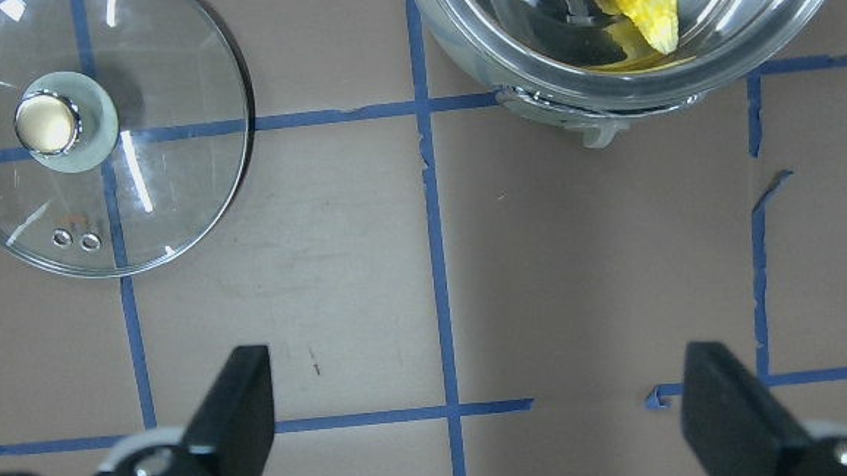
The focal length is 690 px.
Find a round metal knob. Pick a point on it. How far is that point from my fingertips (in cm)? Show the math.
Where the fingertips would meet: pixel (476, 363), depth ~ 15.9 cm
Round metal knob: pixel (49, 126), depth ~ 44.1 cm
Ahead = object depth - fingertip depth = 44.1 - 15.9 = 28.2 cm
Right of the fingertips ~ -25.5 cm
Down from the fingertips ~ -8.4 cm
Total distance = sqrt(ahead**2 + right**2 + down**2) = sqrt(28.2**2 + (-25.5)**2 + (-8.4)**2) = 38.9 cm
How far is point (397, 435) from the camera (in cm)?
53.6
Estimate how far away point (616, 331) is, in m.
0.520
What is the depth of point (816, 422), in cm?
52.6
